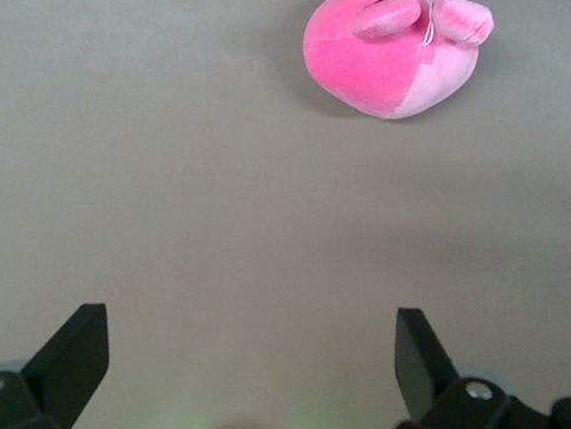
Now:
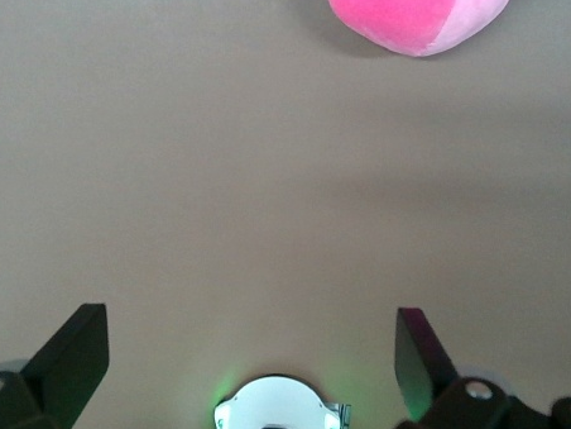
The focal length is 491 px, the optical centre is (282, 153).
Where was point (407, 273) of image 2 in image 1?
[376, 332]
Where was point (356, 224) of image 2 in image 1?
[327, 279]
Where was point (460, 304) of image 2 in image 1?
hidden
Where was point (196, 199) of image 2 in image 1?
[170, 246]
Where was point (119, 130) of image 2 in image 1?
[100, 175]
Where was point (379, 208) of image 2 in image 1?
[350, 264]
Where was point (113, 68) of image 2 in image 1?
[99, 115]
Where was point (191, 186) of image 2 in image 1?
[166, 233]
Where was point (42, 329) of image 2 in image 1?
hidden
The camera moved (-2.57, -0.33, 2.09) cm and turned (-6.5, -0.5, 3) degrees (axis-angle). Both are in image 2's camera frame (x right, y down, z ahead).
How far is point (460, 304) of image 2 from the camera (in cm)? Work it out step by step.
Match in image 1: hidden, so can't triangulate
Depth: about 65.6 cm
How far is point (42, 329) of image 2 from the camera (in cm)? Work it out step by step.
Match in image 1: hidden, so can't triangulate
Depth: about 70.3 cm
